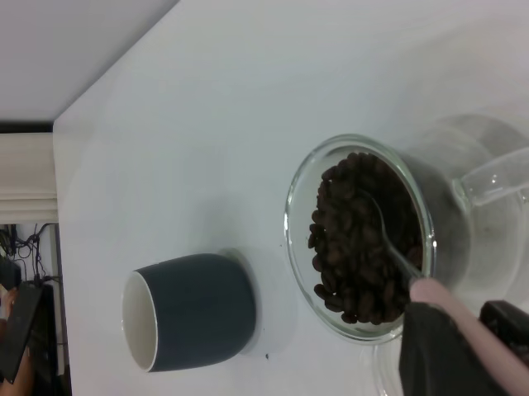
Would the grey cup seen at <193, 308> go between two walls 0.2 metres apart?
yes
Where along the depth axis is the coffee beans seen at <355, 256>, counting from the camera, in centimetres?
22.4 centimetres
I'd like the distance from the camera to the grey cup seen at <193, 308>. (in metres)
0.383 metres
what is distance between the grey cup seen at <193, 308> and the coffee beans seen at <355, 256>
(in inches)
7.6 inches
